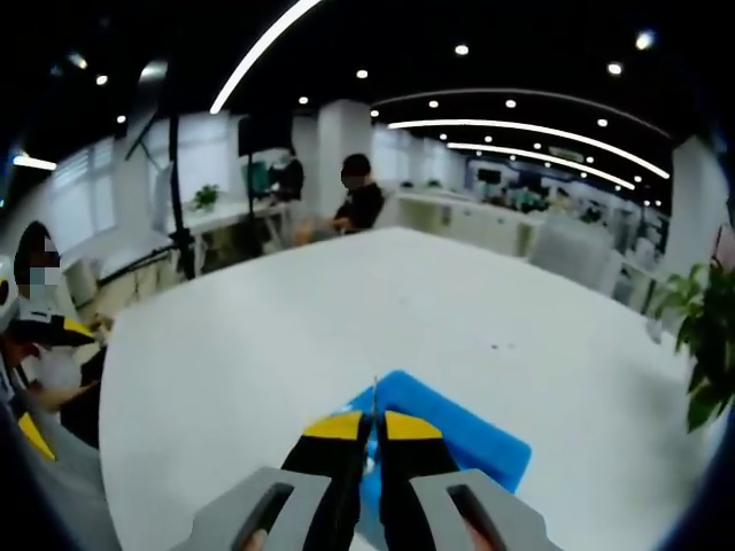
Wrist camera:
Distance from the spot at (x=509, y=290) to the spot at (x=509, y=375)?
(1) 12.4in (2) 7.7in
(1)
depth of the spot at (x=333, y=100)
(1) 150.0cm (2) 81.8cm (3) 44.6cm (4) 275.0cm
(4)
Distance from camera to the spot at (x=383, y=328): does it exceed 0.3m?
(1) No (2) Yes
(2)
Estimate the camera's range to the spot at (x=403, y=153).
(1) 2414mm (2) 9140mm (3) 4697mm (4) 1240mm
(3)
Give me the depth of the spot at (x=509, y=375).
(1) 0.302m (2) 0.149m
(1)
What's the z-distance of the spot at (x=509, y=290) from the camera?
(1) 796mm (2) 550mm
(2)
